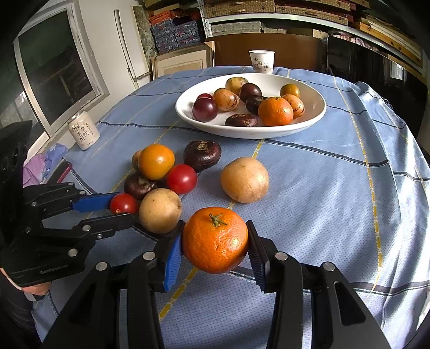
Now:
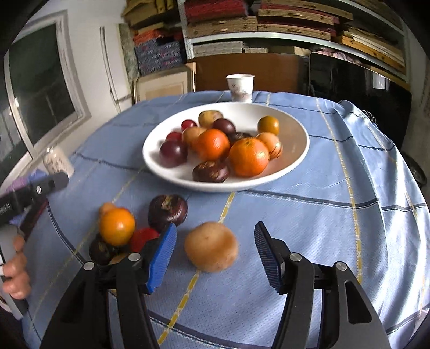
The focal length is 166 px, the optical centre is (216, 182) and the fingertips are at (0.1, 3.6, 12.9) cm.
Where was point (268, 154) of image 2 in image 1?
[293, 111]
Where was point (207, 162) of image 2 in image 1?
[237, 114]
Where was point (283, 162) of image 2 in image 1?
[305, 119]
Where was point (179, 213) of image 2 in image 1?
[214, 154]
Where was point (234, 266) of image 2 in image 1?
[265, 199]
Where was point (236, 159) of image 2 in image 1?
[265, 112]
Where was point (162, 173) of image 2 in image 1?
[197, 122]
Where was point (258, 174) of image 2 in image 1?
[284, 125]
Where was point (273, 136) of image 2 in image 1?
[297, 98]
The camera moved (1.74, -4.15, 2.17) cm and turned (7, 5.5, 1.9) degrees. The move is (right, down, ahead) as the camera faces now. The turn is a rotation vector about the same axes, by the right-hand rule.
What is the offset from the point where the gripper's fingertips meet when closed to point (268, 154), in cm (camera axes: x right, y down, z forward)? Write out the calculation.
Match in image 1: (293, 111)
Lens distortion: too large to triangulate
Depth by eye: about 18.6 cm
Right of the camera: about 6.1 cm
Down from the camera: about -3.3 cm
Offset = (right, down, depth) - fingertips = (6.1, -3.3, 18.6) - (0.1, 3.6, 12.9) = (6.0, -6.9, 5.7) cm
Would the fingertips close on that exact spot? no
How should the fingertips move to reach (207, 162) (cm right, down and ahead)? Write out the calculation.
Match in image 1: (237, 114)
Lens distortion: too large to triangulate
Depth by eye: about 19.3 cm
Right of the camera: about -1.1 cm
Down from the camera: about -2.5 cm
Offset = (right, down, depth) - fingertips = (-1.1, -2.5, 19.3) - (0.1, 3.6, 12.9) = (-1.2, -6.1, 6.4) cm
Would the fingertips close on that exact spot? no
